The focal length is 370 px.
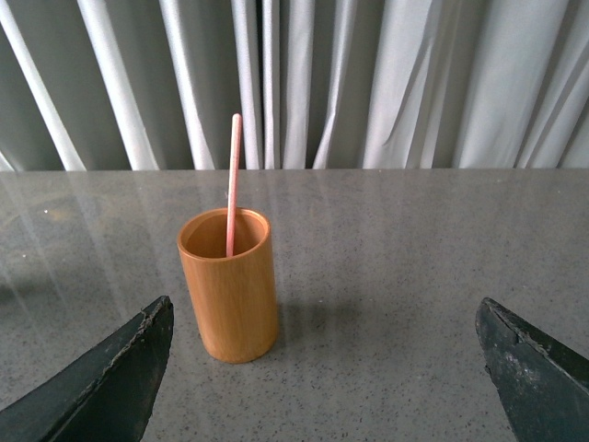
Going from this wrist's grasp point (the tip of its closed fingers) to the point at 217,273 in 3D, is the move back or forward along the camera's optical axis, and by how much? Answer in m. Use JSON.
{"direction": "forward", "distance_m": 0.191}

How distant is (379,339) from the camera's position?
376mm

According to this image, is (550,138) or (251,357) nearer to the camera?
(251,357)

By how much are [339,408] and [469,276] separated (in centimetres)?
24.3

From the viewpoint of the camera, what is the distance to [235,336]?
0.335 metres

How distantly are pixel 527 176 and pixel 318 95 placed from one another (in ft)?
1.358

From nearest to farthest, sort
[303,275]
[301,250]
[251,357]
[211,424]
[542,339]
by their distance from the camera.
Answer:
[542,339], [211,424], [251,357], [303,275], [301,250]

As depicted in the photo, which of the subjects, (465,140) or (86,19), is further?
(465,140)

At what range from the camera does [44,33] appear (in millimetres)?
598

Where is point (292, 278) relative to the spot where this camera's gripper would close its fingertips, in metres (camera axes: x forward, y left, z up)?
(0.355, 0.011, -0.044)

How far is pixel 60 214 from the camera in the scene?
0.596 metres

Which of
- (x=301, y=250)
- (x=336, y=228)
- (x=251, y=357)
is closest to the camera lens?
(x=251, y=357)

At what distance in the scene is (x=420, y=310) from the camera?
0.407 metres

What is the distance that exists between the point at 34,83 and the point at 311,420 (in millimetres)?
692

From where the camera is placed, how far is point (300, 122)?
25.64 inches

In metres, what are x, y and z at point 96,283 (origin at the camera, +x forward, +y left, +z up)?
(0.456, 0.248, -0.073)

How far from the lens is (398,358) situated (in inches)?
14.06

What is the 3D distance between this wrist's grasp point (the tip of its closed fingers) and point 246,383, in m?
0.272

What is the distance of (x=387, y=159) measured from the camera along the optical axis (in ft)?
2.262

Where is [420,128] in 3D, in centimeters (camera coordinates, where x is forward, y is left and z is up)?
(64.8, -22.3, 17.1)

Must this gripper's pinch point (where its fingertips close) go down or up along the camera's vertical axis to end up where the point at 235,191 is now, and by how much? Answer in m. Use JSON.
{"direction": "up", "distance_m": 0.054}

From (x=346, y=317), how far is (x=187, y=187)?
15.68 inches

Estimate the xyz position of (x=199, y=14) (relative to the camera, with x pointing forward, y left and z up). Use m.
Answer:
(0.581, 0.153, 0.337)

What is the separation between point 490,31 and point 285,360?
58.4cm

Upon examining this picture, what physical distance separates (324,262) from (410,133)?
31.9 cm

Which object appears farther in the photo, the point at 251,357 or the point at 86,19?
the point at 86,19

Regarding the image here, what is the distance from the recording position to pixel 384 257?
487 millimetres
